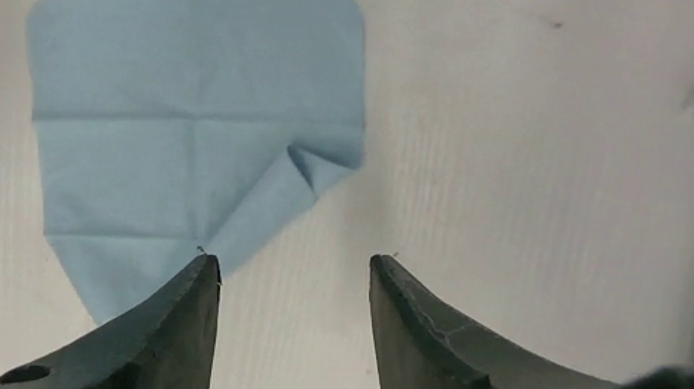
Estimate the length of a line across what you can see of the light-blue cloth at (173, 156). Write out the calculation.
Physical span ≈ 13.5 cm
Edges: (39, 159), (363, 152)
Span in the image = √((363 − 39)² + (159 − 152)²) = 324 px
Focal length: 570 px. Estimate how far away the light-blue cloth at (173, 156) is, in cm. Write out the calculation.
Depth = focal length × physical span ÷ span in the image = 570 × 13.5 ÷ 324 = 23.8 cm
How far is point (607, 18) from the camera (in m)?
0.214
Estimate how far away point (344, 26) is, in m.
0.221
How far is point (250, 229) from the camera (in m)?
0.239
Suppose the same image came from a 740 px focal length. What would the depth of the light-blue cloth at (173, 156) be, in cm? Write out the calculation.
Depth = focal length × physical span ÷ span in the image = 740 × 13.5 ÷ 324 = 30.8 cm
